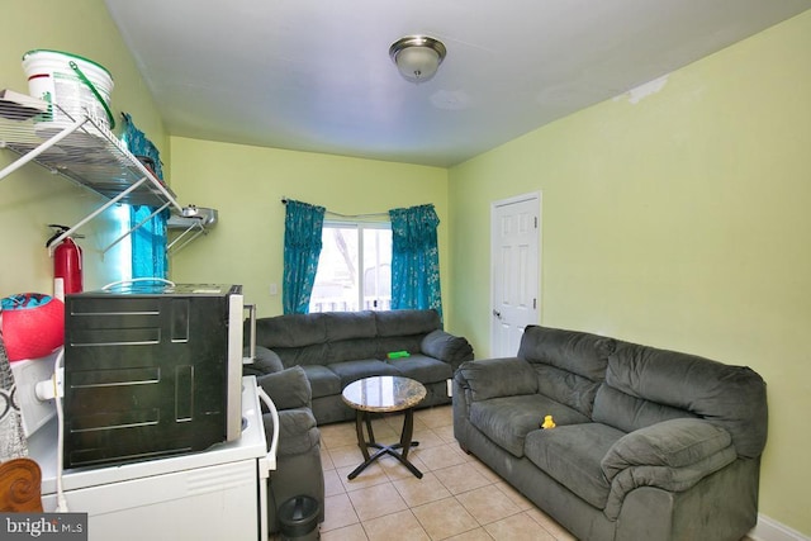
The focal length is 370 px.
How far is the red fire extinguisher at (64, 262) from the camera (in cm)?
123.8
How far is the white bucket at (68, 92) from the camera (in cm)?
92.2
